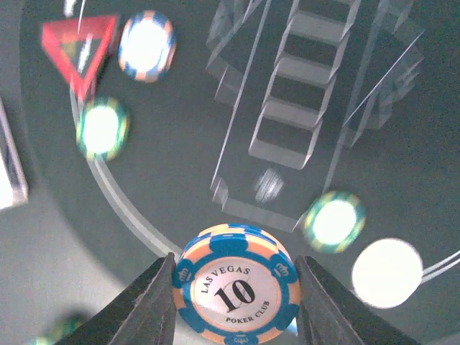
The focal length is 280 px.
Jaw opening for the green chip seen at column 334, row 221? No need to be exact. Answer in a sentence.
The estimated width of the green chip seen at column 334, row 221 is 5 centimetres.
